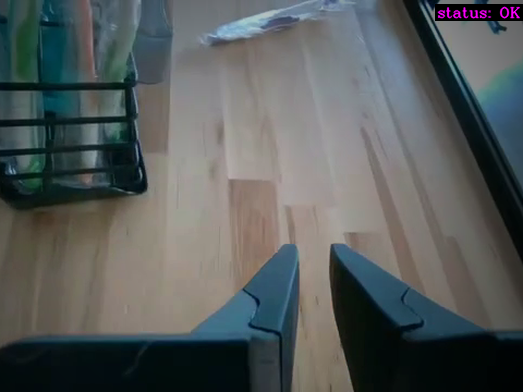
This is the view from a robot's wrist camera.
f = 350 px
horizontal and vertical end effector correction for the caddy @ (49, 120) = 12.7cm left, 3.0cm up.
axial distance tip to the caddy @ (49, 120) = 7.9cm.
